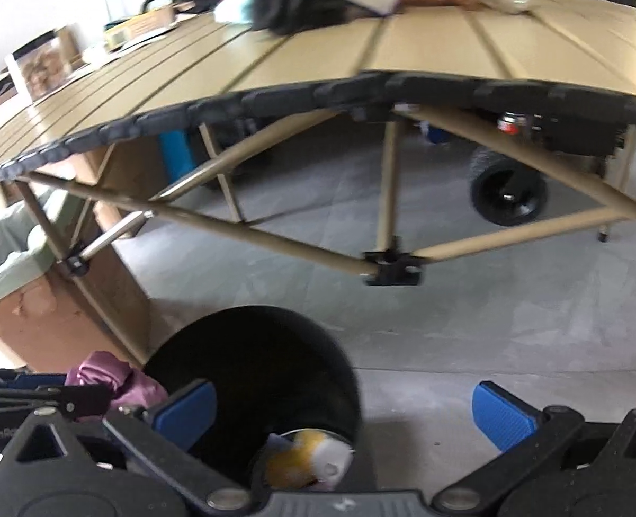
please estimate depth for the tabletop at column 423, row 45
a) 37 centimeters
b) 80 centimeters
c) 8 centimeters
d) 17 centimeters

d) 17 centimeters

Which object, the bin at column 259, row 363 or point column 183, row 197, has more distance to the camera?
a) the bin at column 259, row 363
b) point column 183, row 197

b) point column 183, row 197

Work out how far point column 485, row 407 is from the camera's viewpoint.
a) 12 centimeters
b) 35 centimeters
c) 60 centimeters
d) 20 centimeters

a) 12 centimeters

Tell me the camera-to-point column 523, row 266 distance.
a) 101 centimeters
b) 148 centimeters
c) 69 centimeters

c) 69 centimeters

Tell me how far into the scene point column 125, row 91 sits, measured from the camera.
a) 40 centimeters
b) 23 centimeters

b) 23 centimeters

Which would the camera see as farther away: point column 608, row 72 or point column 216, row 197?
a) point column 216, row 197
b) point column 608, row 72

a) point column 216, row 197

